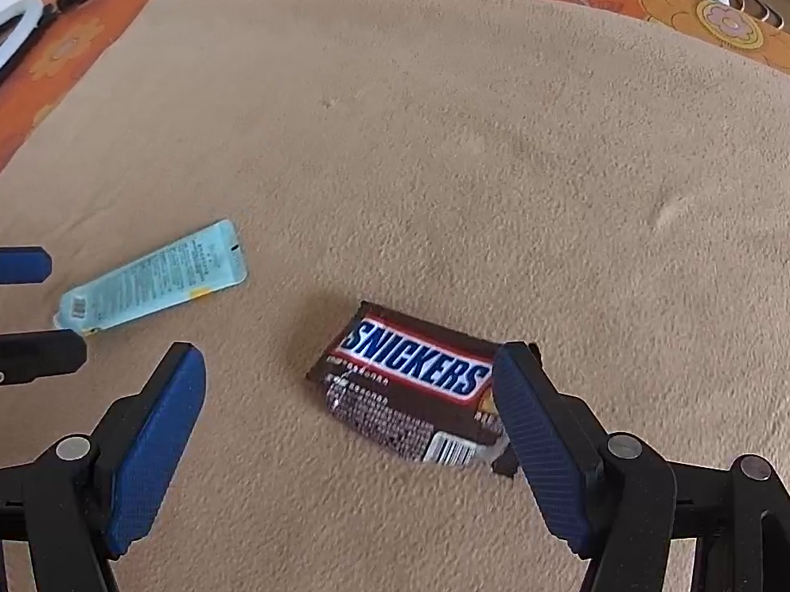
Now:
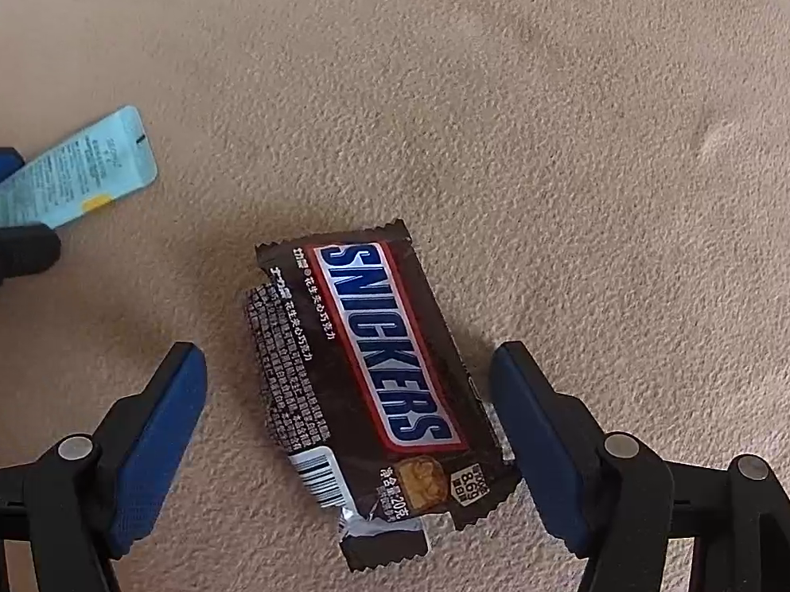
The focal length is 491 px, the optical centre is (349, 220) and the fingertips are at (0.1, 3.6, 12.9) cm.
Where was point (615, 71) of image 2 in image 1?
[587, 169]
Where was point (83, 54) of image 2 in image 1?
[178, 173]
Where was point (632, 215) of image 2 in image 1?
[595, 281]
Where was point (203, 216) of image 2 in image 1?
[286, 300]
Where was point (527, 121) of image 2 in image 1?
[515, 218]
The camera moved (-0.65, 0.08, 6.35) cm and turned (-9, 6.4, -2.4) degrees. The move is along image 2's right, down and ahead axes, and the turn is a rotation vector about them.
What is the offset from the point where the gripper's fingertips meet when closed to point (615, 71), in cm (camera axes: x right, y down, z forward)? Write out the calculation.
In image 1: (587, 169)
Lens distortion: too large to triangulate
Depth ≈ 15.4 cm
Right of the camera ≈ 9.7 cm
Down from the camera ≈ -5.4 cm
Offset = (right, down, depth) − fingertips = (9.7, -5.4, 15.4) − (0.1, 3.6, 12.9) = (9.6, -9.0, 2.5) cm
If I closed now, would that point be between the fingertips? no
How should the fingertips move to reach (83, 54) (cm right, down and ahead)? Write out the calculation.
In image 1: (178, 173)
Lens distortion: too large to triangulate
Depth ≈ 18.7 cm
Right of the camera ≈ -11.9 cm
Down from the camera ≈ -7.4 cm
Offset = (right, down, depth) − fingertips = (-11.9, -7.4, 18.7) − (0.1, 3.6, 12.9) = (-12.0, -11.0, 5.8) cm
If I closed now, would that point be between the fingertips? no
